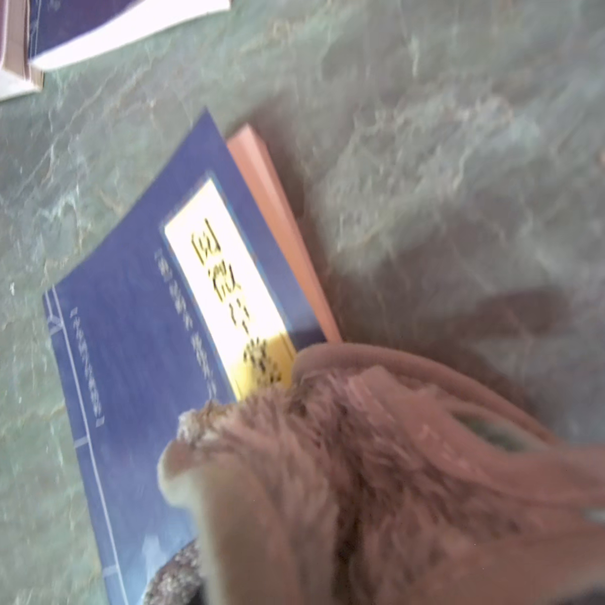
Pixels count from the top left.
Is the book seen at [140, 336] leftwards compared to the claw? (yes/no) Yes
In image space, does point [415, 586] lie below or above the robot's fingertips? Below
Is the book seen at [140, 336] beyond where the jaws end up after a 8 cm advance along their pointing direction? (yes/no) No
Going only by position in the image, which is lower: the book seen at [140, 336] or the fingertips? The fingertips
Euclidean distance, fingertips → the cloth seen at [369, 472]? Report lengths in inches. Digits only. 1.3
